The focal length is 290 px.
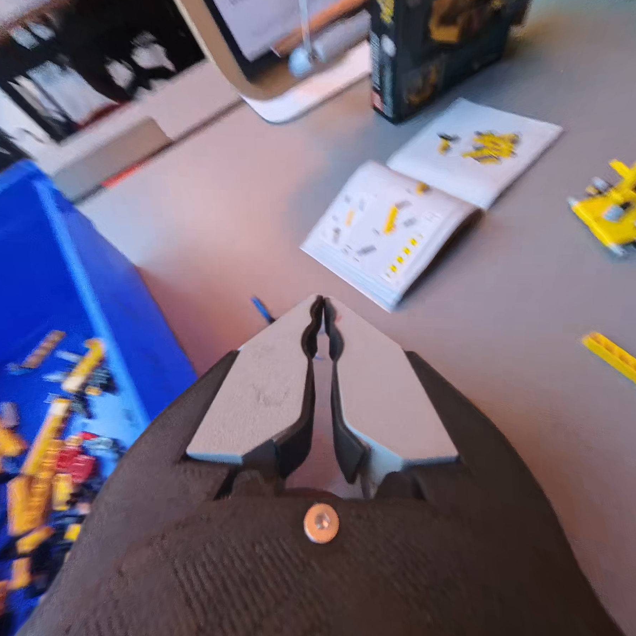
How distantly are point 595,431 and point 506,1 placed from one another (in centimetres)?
37.6

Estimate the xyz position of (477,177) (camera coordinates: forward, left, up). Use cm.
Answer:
(24.5, -13.8, 12.1)

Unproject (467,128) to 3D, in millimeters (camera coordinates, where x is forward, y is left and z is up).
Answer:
(278, -147, 184)

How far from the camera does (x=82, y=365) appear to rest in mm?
250

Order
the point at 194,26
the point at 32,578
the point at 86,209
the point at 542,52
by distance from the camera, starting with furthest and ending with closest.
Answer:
the point at 86,209, the point at 542,52, the point at 194,26, the point at 32,578

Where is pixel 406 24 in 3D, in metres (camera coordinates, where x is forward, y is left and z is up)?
(0.237, -0.073, 0.240)

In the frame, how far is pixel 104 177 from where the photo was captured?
392 mm

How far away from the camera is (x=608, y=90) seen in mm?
263

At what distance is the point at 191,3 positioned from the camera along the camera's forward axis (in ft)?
0.758

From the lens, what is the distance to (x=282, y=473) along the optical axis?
72 millimetres

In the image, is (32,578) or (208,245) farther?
(208,245)

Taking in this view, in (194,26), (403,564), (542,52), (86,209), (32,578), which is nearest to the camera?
(403,564)

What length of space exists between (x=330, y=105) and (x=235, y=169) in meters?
0.141

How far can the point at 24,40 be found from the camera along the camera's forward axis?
1.099m

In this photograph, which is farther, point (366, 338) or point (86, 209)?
point (86, 209)

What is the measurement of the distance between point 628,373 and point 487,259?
107 millimetres

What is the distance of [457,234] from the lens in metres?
0.231

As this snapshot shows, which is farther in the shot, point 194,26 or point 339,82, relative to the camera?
point 339,82

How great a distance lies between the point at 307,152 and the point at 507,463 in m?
0.341

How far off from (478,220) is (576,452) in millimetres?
175

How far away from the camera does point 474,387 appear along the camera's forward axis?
7.04 inches

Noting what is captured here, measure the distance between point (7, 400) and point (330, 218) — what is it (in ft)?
1.085

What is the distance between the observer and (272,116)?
0.362 m
